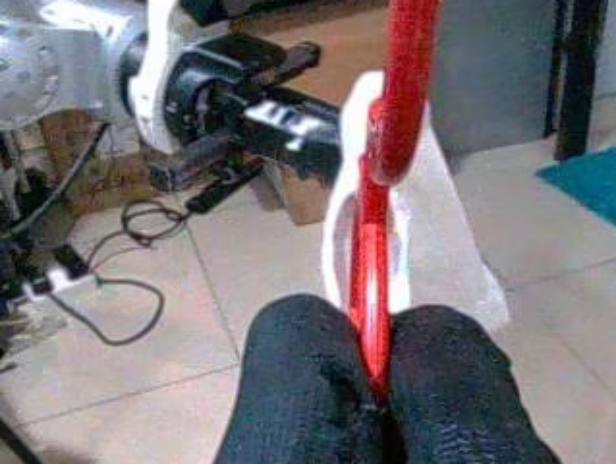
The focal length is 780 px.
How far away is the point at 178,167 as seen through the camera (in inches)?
13.46

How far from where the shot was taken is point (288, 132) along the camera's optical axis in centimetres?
32.4

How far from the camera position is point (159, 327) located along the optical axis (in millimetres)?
1363

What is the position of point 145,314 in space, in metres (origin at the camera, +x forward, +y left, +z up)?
(1.397, 0.294, -0.149)

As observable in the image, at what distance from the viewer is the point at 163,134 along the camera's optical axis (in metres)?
0.360

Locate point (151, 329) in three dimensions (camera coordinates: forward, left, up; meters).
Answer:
(1.359, 0.276, -0.172)

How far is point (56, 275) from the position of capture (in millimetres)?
1452

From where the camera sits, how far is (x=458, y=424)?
0.069m

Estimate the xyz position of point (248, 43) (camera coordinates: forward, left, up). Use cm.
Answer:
(36.4, 2.8, 8.7)

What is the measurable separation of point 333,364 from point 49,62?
1.073 feet

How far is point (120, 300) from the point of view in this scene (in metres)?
1.437

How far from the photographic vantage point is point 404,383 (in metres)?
0.076

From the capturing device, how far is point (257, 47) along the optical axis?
360 mm

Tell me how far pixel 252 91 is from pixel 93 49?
8.6cm
